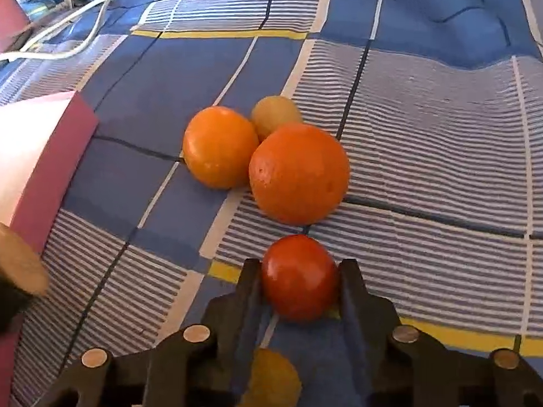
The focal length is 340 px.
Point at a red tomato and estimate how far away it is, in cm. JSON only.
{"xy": [299, 275], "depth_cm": 10.5}
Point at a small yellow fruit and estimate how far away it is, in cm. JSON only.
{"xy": [271, 395], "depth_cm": 8.9}
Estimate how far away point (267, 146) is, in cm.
12.7
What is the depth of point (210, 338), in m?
0.07
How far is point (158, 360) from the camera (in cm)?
6.5
